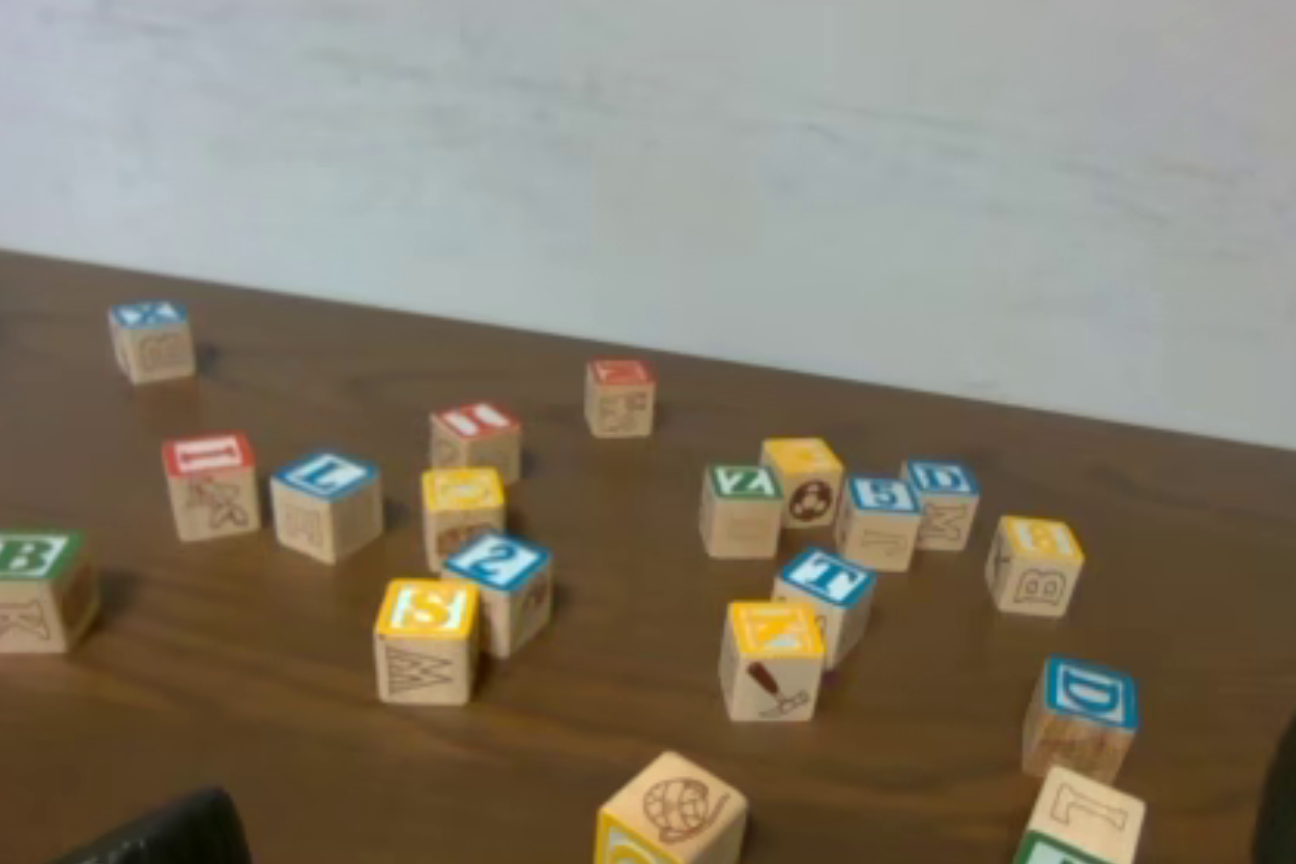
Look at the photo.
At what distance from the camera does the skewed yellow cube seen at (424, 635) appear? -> It's roughly 322mm from the lens.
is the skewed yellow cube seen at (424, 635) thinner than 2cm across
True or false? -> False.
